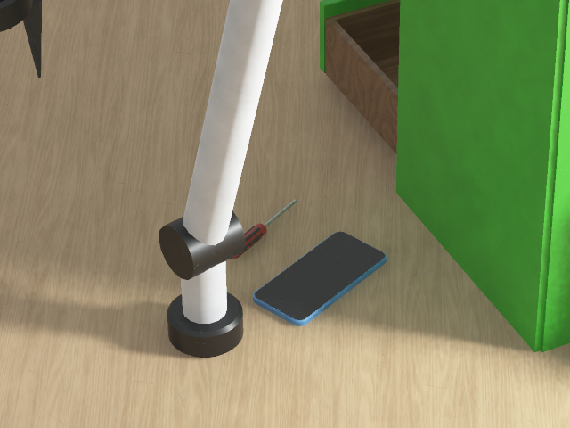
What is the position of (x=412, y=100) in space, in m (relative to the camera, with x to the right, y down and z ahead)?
(0.136, -0.121, 2.507)

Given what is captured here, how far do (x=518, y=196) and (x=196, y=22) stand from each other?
0.69 m

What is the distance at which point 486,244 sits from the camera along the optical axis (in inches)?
96.04

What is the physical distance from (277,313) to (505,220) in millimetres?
261

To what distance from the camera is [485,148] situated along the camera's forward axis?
7.793 feet

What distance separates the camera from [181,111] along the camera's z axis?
274.6cm

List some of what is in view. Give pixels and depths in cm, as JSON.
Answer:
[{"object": "screwdriver", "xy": [261, 229], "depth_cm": 255.0}]

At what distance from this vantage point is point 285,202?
2.61 metres

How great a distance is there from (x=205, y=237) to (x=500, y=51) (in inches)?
13.48

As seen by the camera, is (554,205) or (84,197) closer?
(554,205)

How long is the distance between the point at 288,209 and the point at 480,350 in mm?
302

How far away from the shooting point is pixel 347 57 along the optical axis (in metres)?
2.70

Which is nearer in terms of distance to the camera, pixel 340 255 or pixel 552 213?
pixel 552 213

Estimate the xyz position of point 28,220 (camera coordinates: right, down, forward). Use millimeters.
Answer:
(-283, 7, 2588)

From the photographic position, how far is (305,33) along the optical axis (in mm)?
2872

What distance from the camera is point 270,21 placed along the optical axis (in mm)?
2084

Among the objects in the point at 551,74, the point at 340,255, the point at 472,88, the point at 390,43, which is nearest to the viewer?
the point at 551,74

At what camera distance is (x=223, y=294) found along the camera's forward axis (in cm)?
238.6
